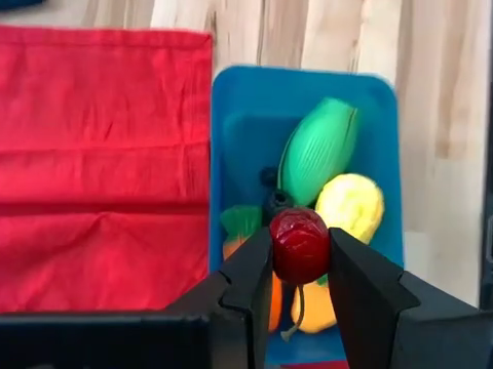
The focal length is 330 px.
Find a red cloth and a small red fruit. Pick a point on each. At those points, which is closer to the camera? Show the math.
Red cloth: at (77, 106), depth ~ 26.3 cm
Small red fruit: at (298, 229), depth ~ 9.9 cm
Compare the depths: 9.9 < 26.3
Closer: small red fruit
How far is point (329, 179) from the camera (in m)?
0.245
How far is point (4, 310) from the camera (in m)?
0.239
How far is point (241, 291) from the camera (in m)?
0.065
